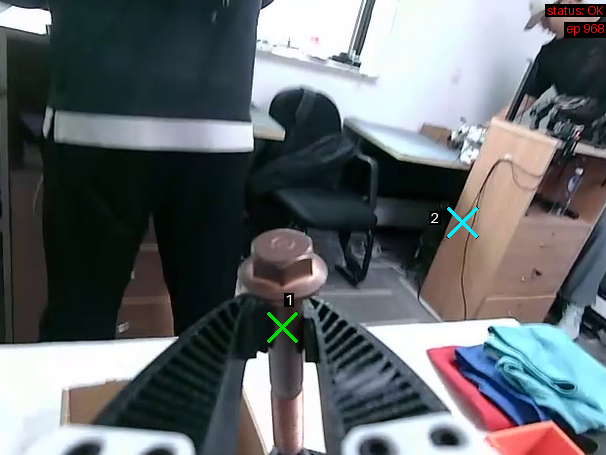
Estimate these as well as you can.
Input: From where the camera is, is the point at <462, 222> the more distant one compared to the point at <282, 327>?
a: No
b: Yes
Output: b
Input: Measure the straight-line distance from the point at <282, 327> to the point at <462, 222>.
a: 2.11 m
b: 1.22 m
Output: a
